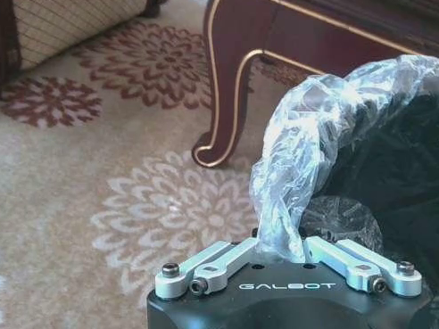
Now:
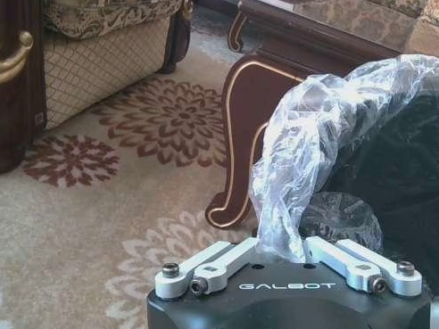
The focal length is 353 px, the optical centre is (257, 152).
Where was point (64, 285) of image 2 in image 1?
[49, 219]
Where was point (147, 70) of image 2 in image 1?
[129, 12]
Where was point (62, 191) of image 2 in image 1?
[42, 131]
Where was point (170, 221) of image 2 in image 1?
[156, 161]
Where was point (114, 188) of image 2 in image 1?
[97, 129]
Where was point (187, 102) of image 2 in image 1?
[173, 46]
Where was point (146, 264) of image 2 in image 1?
[132, 200]
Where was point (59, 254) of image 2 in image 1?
[42, 191]
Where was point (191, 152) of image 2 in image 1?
[177, 94]
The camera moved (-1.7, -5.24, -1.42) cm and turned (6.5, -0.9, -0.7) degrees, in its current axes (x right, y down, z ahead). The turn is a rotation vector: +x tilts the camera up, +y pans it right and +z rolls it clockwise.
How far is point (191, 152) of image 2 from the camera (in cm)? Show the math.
Same point in image 1: (177, 94)
Lens distortion: small
With the camera's turn undone = (177, 94) rotated by (-6.5, 0.9, 0.7) degrees = (184, 134)
Shift in y = 134 - 152 = -18 px
Pixels from centre = 134 - 152 = -18 px
Depth = (focal length · move down - pixels from centre · move ahead) / shift = (353 · (-5.24) - (-18) · (-1.42)) / (-18) = (-1849.72 - 25.56) / (-18) = -1875.28 / (-18) = 104.2 cm
